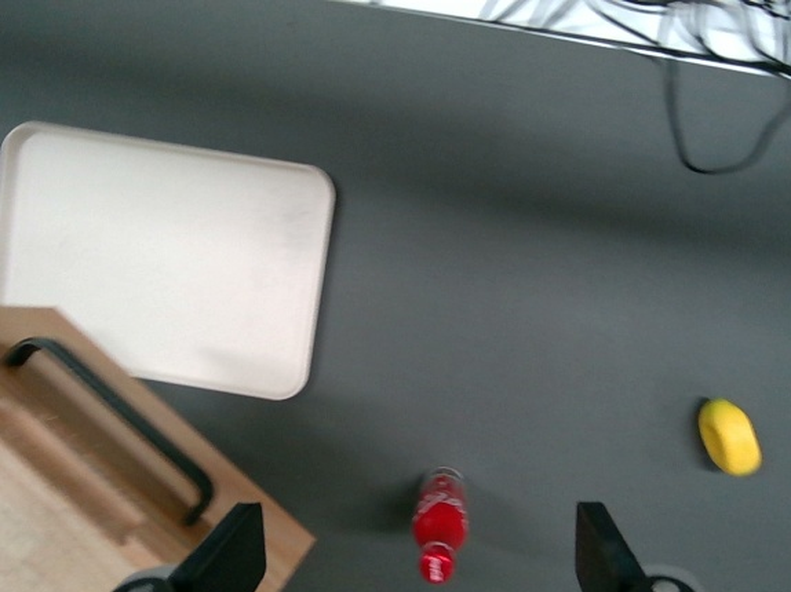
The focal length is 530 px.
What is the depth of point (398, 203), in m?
0.605
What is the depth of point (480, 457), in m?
0.622
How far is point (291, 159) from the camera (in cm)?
60.3
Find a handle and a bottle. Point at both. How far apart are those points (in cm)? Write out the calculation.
Handle: pixel (17, 357), depth ≈ 35.8 cm
Bottle: pixel (438, 519), depth ≈ 49.6 cm
Gap across the image ≈ 32.6 cm
Depth gap = 49.6 - 35.8 = 13.8 cm
Total distance = sqrt(gap across the image^2 + depth gap^2) = sqrt(32.6^2 + 13.8^2) = 35.4 cm
